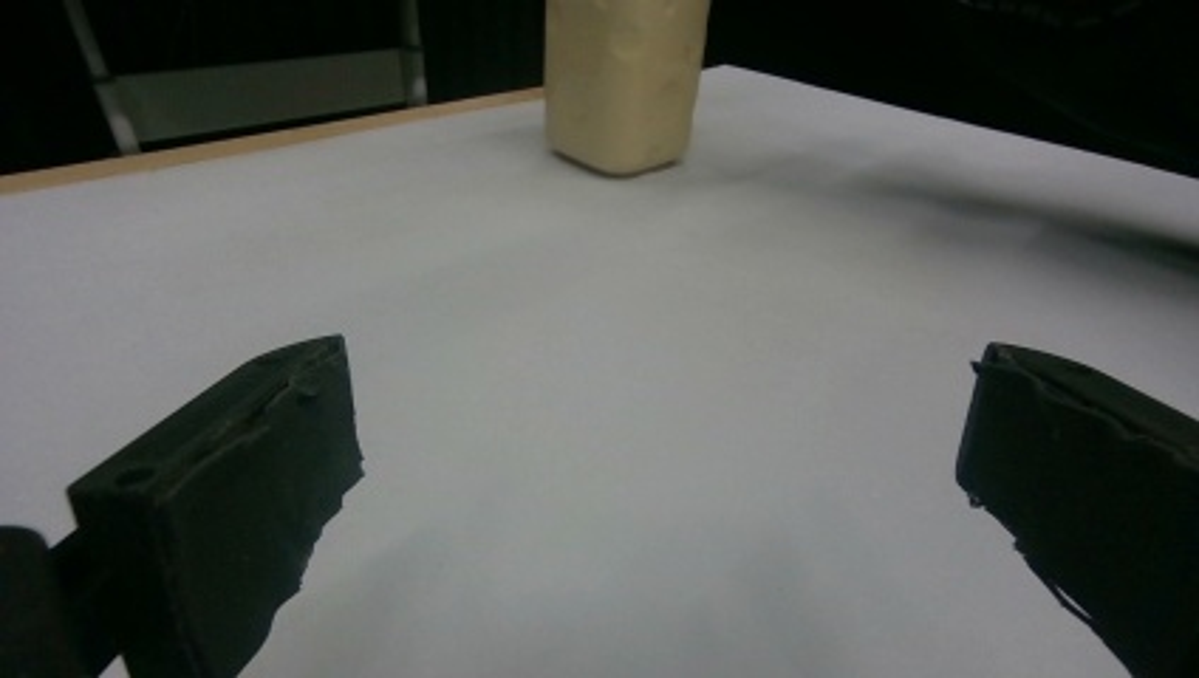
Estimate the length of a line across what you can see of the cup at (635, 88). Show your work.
True size: about 10.0 cm
Opposite edges: (544, 88), (697, 88)
Size in the image = 697 - 544 = 153 px
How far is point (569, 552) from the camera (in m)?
0.17
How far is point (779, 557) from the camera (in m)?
0.17
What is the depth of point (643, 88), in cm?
37.3
